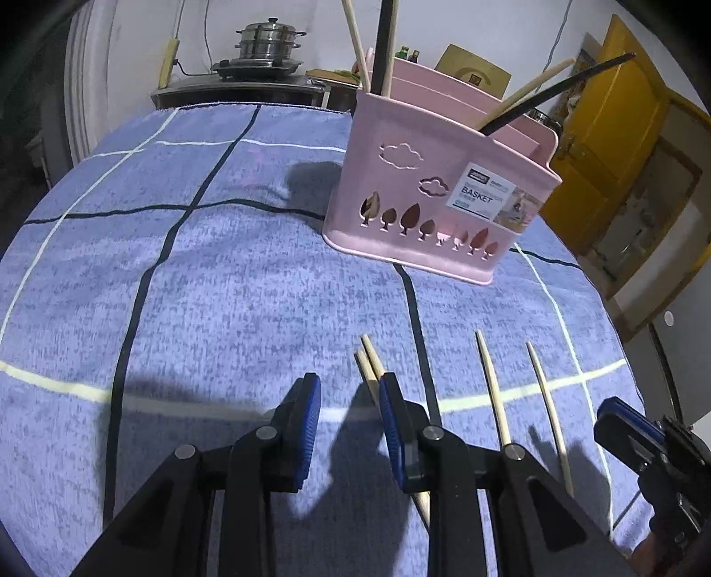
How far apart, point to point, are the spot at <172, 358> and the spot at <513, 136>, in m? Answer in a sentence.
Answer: From the spot at <172, 358> to the spot at <513, 136> it is 0.261 metres.
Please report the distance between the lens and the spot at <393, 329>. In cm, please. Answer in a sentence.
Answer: The camera is separated from the spot at <393, 329> by 15.6 centimetres.
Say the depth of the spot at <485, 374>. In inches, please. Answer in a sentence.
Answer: Seen from the camera, the spot at <485, 374> lies at a depth of 6.1 inches.
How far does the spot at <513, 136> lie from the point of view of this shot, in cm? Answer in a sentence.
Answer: The distance between the lens and the spot at <513, 136> is 14.6 centimetres.
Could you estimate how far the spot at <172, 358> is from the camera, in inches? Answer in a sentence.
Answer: The distance between the lens and the spot at <172, 358> is 4.4 inches.
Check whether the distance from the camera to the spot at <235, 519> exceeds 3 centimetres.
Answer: yes
